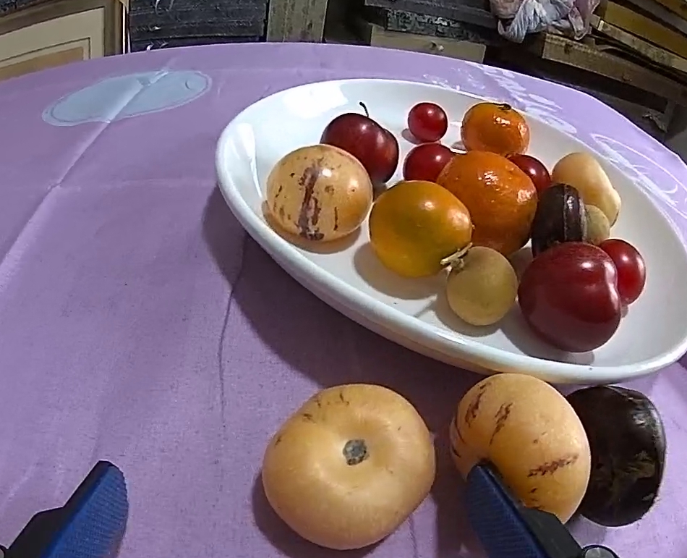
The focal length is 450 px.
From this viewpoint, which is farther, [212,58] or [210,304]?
[212,58]

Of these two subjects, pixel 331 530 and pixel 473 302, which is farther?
pixel 473 302

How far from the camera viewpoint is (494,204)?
0.177 meters

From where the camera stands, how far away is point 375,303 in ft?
0.415

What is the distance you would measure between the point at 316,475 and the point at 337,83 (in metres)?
0.260

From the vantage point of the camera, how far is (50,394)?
0.130 metres

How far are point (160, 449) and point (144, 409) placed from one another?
0.017 m

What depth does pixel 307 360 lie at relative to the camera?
0.157m

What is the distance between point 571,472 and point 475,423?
29 mm

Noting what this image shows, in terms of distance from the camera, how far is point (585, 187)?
0.698 feet

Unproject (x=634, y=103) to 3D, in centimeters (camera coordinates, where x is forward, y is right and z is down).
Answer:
(121.5, 101.3, -64.0)

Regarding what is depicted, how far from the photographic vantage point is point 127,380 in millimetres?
140

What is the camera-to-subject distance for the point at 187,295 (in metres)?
0.174

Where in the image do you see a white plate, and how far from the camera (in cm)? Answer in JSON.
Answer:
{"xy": [650, 347], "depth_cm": 15.0}

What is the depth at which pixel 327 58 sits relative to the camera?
1.575 feet

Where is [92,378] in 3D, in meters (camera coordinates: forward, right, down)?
(0.138, -0.089, 0.034)

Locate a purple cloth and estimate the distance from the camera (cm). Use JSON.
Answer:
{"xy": [6, 318], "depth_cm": 15.2}

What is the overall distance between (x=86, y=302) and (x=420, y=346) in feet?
0.442

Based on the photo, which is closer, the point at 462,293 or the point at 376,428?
the point at 376,428
